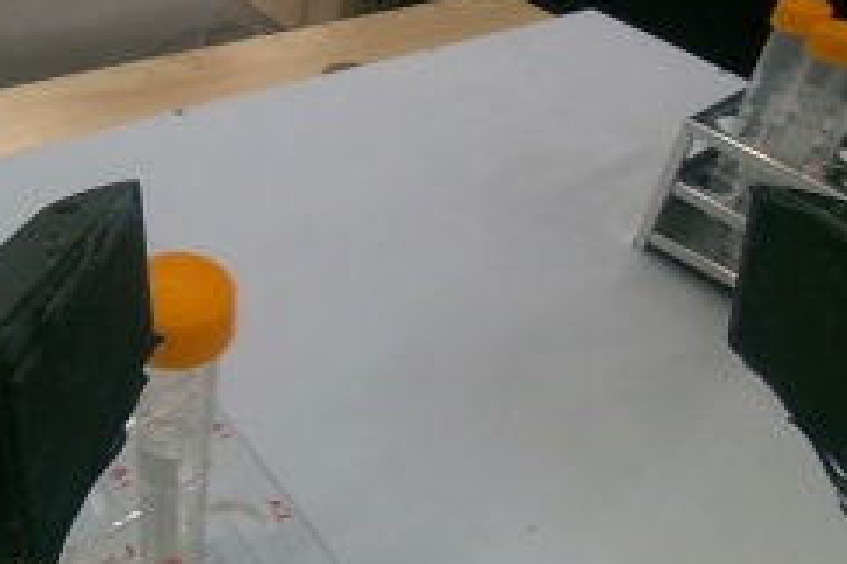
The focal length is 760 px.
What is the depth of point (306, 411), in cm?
27.0
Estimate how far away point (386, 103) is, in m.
0.467
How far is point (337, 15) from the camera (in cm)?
192.4
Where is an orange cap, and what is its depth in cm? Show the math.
Location: (187, 274)
Edges: (192, 253), (192, 366)
Apparent size = 366 - 253 = 113 px
Actual size ≈ 2.1 cm
Depth = focal length · actual size / apparent size = 760 · 2.1 / 113 = 14.1 cm
